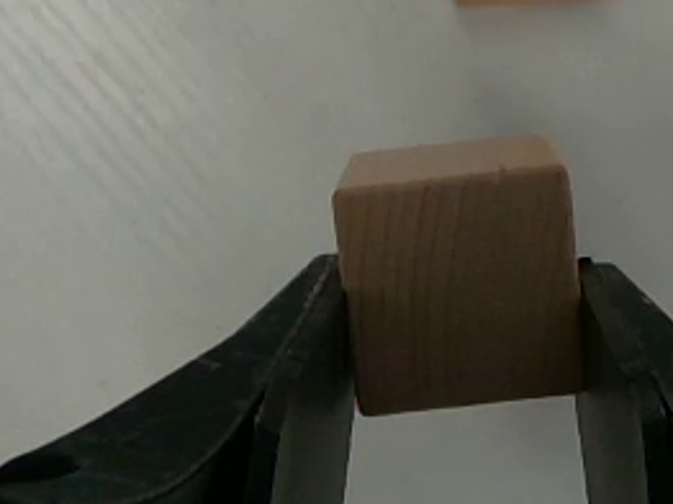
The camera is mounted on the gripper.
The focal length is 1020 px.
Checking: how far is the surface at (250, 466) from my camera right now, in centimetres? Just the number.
8.4
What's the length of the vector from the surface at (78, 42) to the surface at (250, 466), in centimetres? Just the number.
14.1
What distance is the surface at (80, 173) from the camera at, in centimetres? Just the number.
21.4
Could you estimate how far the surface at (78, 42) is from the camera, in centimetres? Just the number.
20.5
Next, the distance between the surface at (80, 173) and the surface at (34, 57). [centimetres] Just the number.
2.5
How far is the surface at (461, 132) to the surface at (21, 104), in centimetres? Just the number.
8.9
